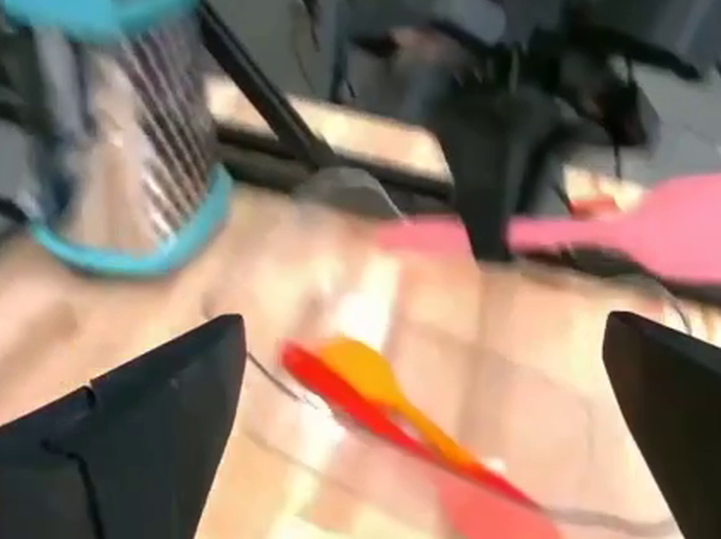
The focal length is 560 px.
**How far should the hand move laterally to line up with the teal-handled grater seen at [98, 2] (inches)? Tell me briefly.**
6.7 inches to the left, more or less.

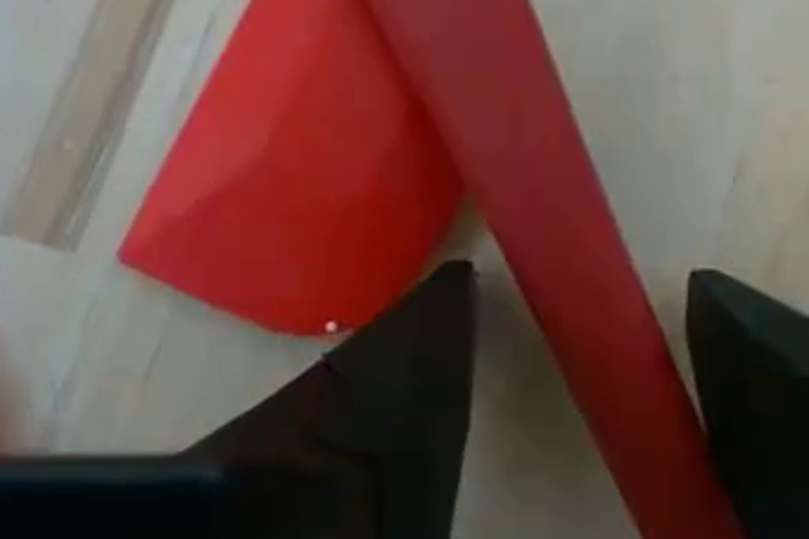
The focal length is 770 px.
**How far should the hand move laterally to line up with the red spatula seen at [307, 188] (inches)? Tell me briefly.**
1.5 inches to the left, more or less.

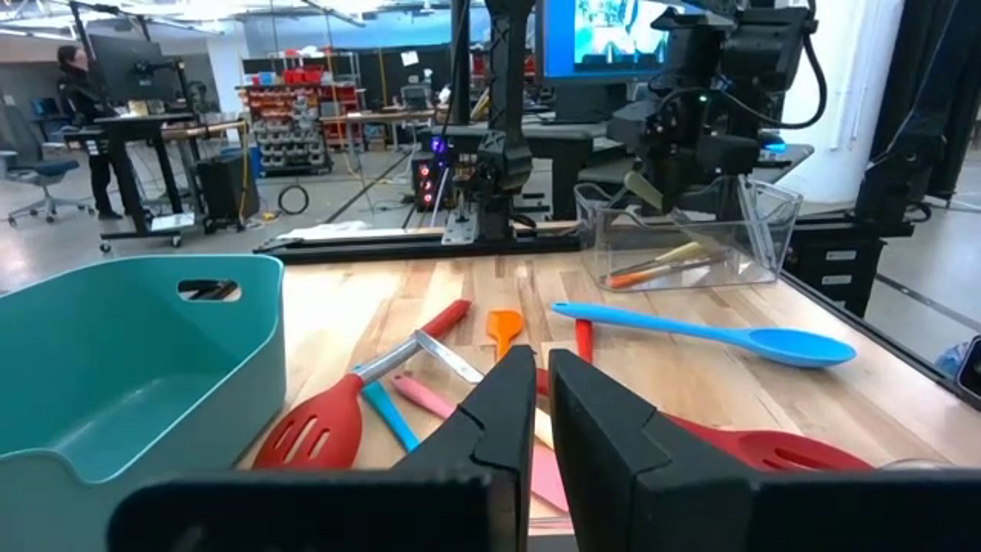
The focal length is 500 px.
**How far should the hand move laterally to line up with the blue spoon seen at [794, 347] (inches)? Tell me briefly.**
10.7 inches to the right, more or less.

